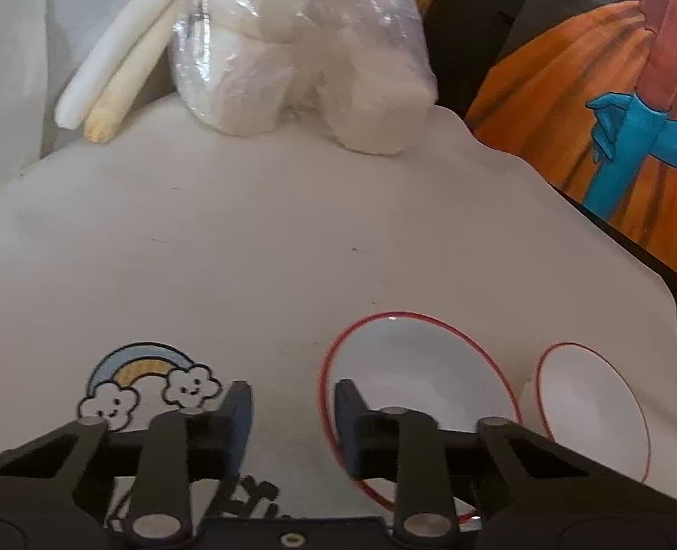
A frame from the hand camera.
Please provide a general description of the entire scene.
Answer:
A dark gripper is positioned above a pale surface on which two white, red-rimmed dishes rest near a printed rainbow with smiling clouds. At the back are a clear plastic bag holding whitish items and two pale, stick-like objects. A colorful illustration with orange and blue areas is visible at the upper right.
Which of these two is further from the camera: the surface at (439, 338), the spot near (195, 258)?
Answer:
spot near (195, 258)
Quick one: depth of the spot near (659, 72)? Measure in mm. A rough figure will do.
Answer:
543
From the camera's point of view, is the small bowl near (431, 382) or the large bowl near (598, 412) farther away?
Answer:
large bowl
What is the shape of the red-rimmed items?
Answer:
Round
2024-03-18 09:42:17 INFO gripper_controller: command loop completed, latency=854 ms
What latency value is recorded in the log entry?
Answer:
The recorded latency is 854 ms.
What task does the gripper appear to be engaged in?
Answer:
Possibly approaching tableware
